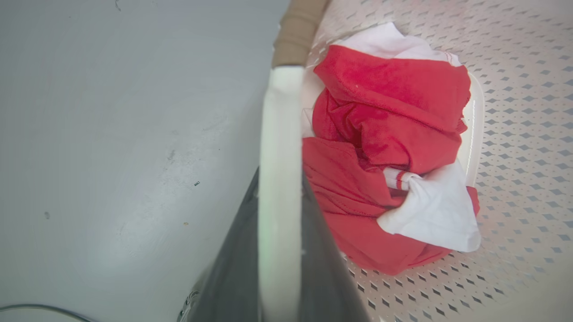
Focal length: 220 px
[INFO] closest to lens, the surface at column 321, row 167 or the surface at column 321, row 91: surface at column 321, row 167
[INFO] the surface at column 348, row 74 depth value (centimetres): 18.9
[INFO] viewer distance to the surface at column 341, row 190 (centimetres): 19.2
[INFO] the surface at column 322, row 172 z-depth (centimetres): 19.9
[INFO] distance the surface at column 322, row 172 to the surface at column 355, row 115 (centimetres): 6.1
